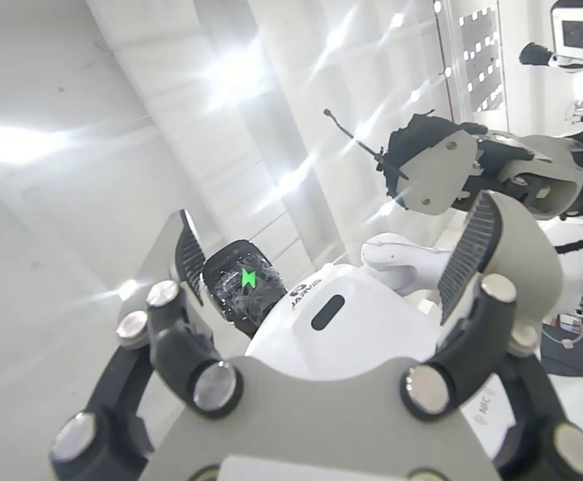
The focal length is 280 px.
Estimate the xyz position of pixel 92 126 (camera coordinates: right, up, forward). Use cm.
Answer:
(-259.8, 155.6, 383.5)

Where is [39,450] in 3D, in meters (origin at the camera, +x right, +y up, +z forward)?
(-2.787, -2.279, 4.043)

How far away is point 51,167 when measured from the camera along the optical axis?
3785mm

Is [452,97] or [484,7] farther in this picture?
[452,97]

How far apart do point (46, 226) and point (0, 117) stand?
4.420 ft

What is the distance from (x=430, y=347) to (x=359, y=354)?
0.09 m

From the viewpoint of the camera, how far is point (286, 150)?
16.854 feet

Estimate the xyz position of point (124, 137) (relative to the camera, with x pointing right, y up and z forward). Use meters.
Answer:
(-2.301, 1.477, 4.005)

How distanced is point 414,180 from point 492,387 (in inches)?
11.28

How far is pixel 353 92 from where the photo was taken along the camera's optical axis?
17.014 ft

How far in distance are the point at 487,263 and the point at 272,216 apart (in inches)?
208.81

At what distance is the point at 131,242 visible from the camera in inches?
173.97

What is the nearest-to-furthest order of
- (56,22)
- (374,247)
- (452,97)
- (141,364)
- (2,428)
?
(141,364), (374,247), (56,22), (2,428), (452,97)

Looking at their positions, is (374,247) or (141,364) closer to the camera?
(141,364)

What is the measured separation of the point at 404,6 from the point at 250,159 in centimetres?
494.5

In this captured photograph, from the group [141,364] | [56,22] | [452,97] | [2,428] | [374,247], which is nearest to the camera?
[141,364]

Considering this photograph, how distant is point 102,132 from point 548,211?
15.826ft

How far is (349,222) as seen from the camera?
5.87m

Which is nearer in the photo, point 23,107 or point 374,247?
point 374,247

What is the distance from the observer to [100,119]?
3.85 m

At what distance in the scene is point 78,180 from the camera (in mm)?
3939

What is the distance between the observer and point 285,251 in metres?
5.65

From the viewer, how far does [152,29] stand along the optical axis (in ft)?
12.33
